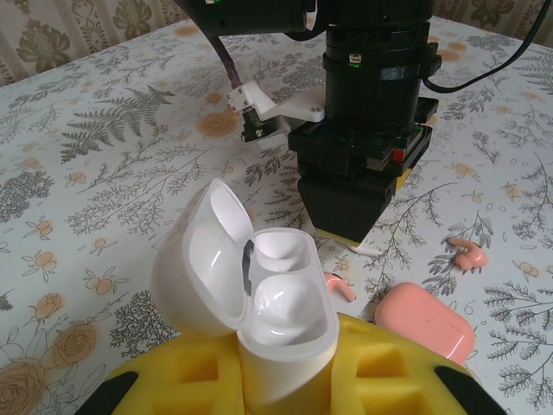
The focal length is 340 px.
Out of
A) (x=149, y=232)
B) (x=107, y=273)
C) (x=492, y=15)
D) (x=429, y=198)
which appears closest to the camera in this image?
(x=107, y=273)

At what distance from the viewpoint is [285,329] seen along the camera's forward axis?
71 millimetres

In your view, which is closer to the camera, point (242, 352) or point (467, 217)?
point (242, 352)

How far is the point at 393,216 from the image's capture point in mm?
299

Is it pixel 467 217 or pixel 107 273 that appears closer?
pixel 107 273

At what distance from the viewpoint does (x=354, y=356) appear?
0.066m

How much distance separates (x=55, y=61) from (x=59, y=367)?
44.4 cm

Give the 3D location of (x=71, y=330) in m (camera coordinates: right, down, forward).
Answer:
(-0.145, 0.085, 0.232)

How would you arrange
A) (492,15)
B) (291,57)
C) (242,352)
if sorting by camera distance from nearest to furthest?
(242,352)
(291,57)
(492,15)

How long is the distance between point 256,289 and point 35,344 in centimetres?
23.0

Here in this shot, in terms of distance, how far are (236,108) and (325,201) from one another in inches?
3.76

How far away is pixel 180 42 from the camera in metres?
0.523

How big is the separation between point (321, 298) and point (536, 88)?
20.63 inches

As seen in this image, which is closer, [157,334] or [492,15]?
[157,334]

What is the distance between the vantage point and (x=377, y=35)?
0.171 metres

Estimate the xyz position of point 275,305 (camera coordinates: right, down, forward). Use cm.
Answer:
(-0.1, 2.2, 7.6)

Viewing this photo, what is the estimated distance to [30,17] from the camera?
1.419 feet

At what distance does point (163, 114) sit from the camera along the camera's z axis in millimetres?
398

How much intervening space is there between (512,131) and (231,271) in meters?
0.426

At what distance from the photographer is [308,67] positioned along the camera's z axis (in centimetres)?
47.5

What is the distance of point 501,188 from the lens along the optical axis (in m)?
0.323

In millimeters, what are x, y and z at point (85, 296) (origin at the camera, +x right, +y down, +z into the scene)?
(-144, 65, 248)

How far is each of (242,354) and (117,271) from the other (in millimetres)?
231
